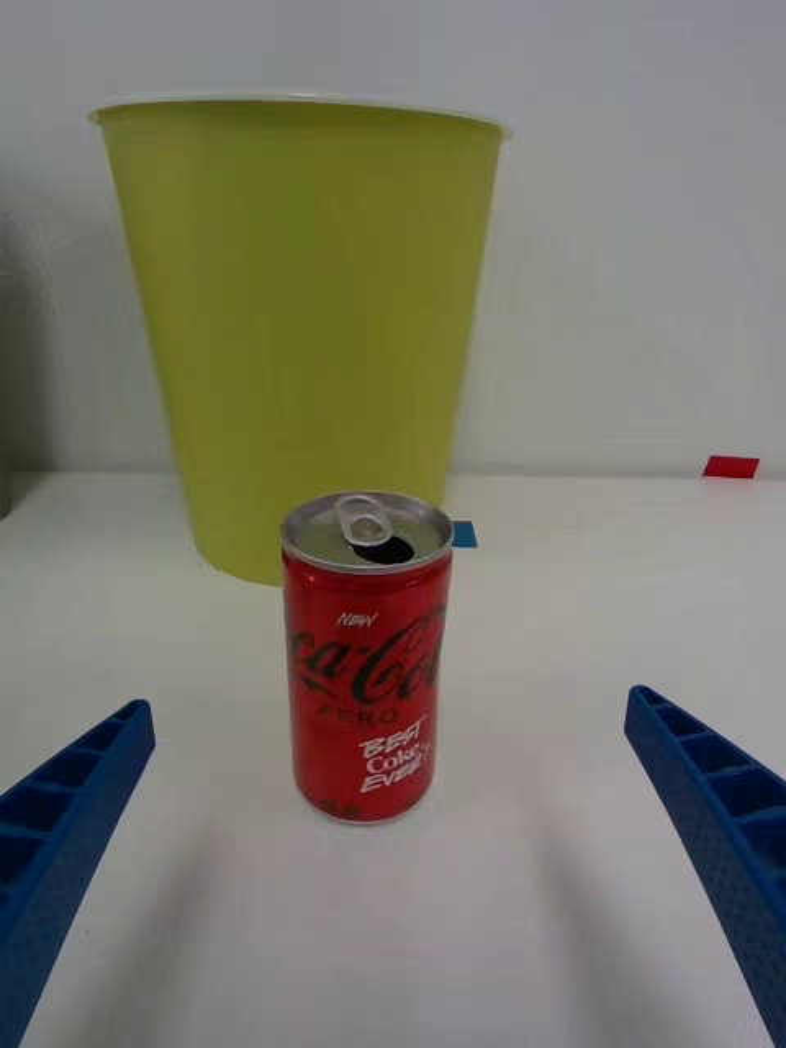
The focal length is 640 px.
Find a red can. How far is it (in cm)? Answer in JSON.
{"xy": [365, 655], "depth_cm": 18.4}
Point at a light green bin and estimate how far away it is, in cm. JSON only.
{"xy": [302, 313], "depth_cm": 28.1}
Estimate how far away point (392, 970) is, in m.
0.18
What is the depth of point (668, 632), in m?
0.33
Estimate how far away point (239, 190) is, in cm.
25.4
